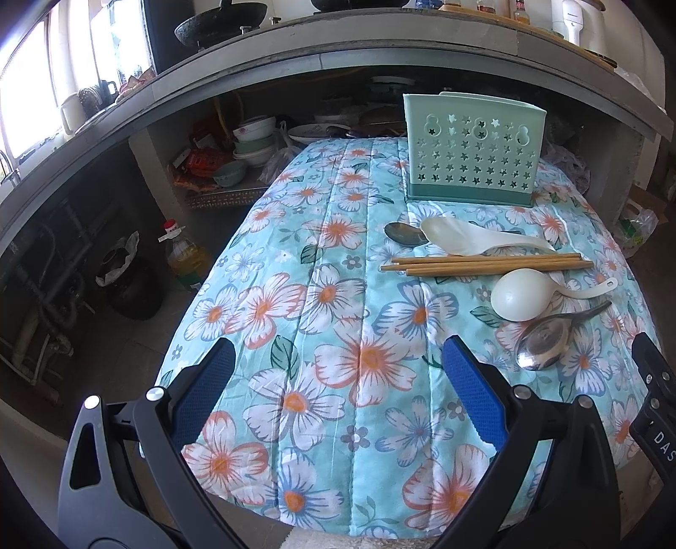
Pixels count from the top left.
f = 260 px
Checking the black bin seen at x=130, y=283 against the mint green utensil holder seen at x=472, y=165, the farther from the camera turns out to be the black bin.
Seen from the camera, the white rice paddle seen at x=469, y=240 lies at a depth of 10.0 inches.
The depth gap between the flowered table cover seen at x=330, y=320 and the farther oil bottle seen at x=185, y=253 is 22.5 inches.
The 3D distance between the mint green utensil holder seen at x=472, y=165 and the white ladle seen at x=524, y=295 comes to 7.2 inches.
